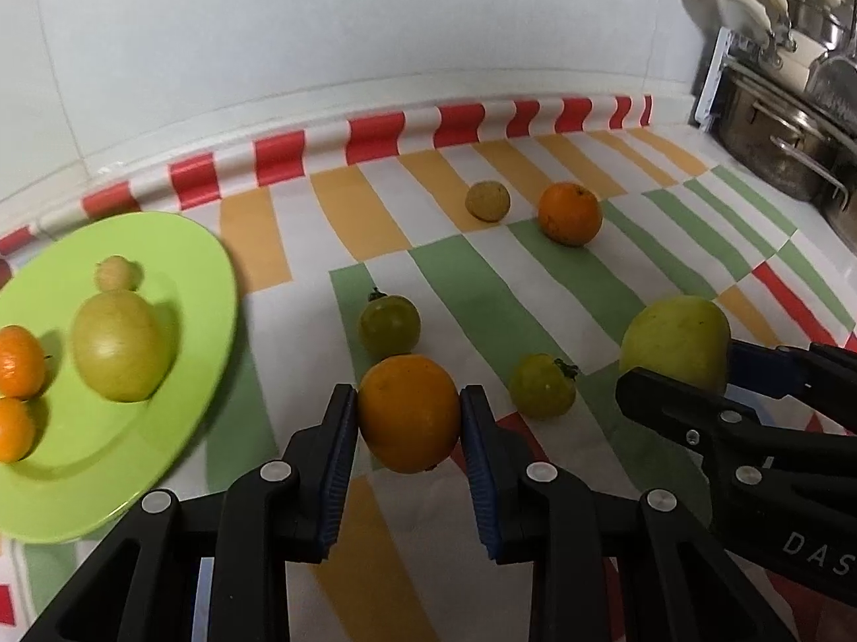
Q1. Is the green plate near (83, 479)'s pixel x-coordinate greater than half the image width?
A1. No

Q2. Hit the large green fruit near (119, 345) sideways toward the nearest side edge of the frame. Which way is that, right or left?
A2. Left

Q3. To remove the large green fruit near (119, 345) from the shot by discarding one half, left or right, which half goes?
A3. Left

Q4. Which way should I slide the picture under the crop box to centre the green plate near (83, 479), right or left?
A4. Right

Q5. If the camera fired its flash, would the small pale fruit near (116, 275) catch more of that light than the orange near (410, 413)?
A5. No

Q6. If the orange near (410, 413) slid into the small pale fruit near (116, 275), which way would the small pale fruit near (116, 275) get knocked from the camera's view, right or left?
A6. Left

